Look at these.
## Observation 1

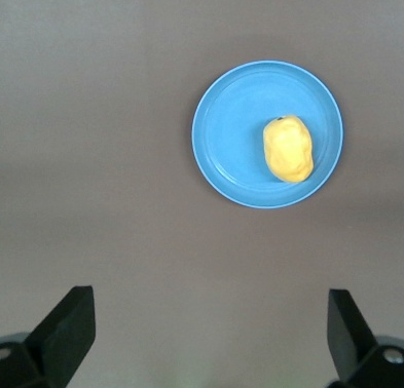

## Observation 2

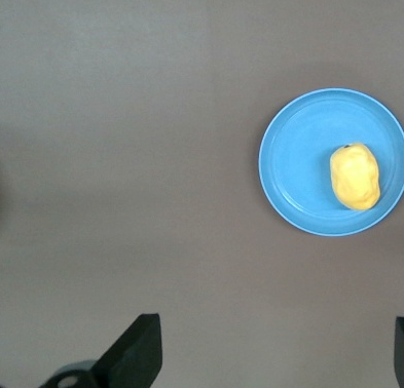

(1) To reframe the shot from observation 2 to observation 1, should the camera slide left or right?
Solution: right
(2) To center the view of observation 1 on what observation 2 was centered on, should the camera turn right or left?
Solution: left
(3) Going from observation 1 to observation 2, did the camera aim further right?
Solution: no
